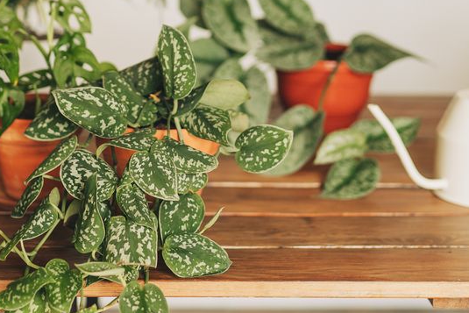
In terms of depth, which comes first from the camera: the surface at [114, 220] or the terracotta pot seen at [337, 94]? Answer: Going with the surface at [114, 220].
How far is the surface at [166, 74] from where the picture was taken, in feet? A rough figure will do. Answer: It's about 4 feet away.
What's the distance to the surface at [147, 230] from the camera position, in feet? A rough figure will do. Answer: It's roughly 4 feet from the lens.
